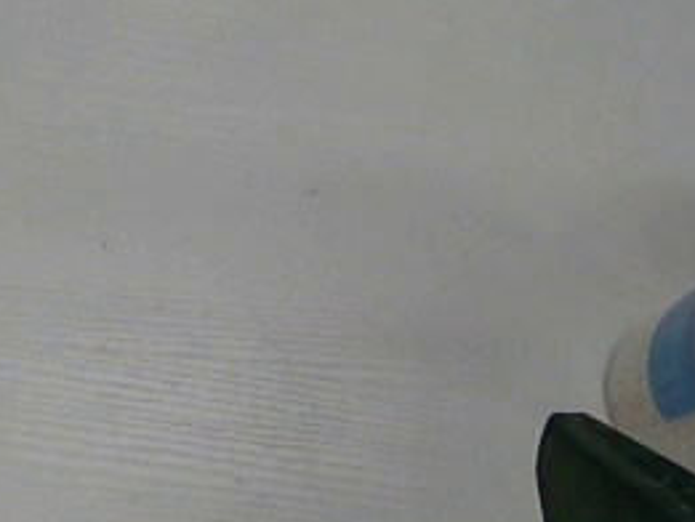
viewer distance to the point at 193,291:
351mm
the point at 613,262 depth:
372mm
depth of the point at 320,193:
367mm
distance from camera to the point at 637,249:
374mm
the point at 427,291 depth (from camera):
361mm
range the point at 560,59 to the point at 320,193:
104mm
